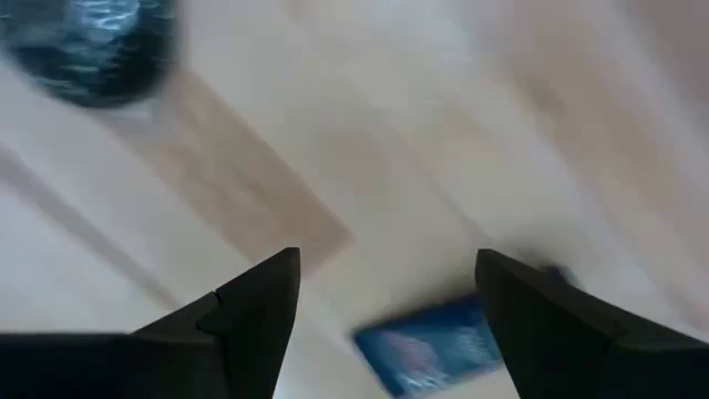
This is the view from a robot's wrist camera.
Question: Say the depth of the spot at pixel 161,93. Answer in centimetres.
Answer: Looks like 15.2 cm.

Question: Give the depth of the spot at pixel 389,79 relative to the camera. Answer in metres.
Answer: Depth: 0.144 m.

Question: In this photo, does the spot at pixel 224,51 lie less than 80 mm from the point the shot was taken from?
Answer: No

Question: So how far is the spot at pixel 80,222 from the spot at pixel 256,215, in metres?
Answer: About 0.088 m.

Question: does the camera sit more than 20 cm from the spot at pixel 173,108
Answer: No

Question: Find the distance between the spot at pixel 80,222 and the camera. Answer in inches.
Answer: I'd say 6.8 in.

